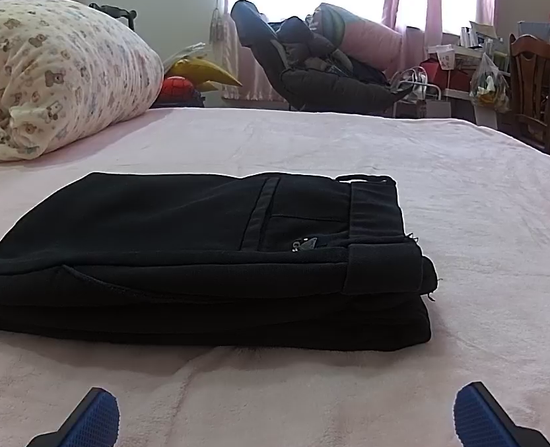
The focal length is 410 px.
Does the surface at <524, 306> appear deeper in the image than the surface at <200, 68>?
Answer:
No
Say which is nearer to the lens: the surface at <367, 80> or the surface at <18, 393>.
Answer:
surface at <18, 393>
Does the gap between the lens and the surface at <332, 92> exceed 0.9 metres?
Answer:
Yes
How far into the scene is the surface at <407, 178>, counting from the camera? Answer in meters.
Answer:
0.596
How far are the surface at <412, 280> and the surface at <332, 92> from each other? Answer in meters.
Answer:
1.556
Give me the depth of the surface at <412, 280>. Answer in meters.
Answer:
0.213
